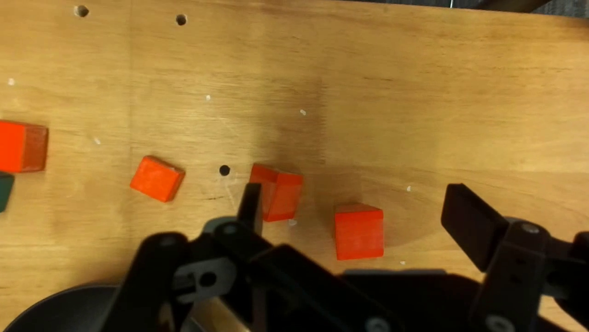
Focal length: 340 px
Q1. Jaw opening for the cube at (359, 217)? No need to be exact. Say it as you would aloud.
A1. forty millimetres

